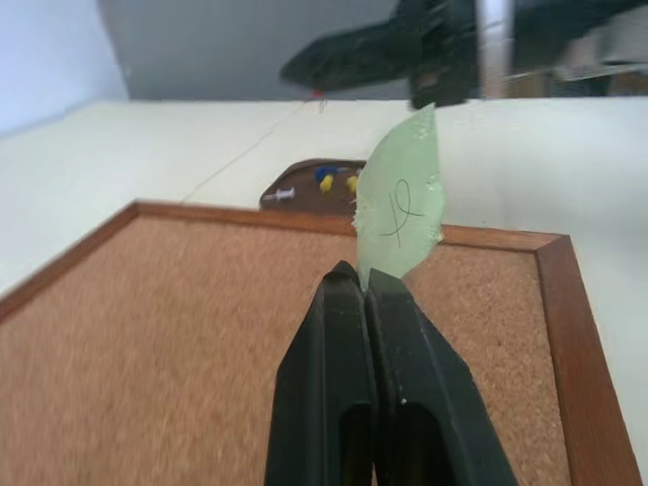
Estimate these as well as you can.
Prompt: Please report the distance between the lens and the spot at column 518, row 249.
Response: 21.2 cm

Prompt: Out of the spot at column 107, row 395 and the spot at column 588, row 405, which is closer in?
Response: The spot at column 588, row 405

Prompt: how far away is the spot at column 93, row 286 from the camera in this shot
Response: 22.5 cm

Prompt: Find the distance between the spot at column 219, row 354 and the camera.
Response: 17.4 cm

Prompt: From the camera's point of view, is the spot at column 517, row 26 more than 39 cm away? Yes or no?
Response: No

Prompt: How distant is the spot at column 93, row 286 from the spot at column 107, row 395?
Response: 8.6 cm

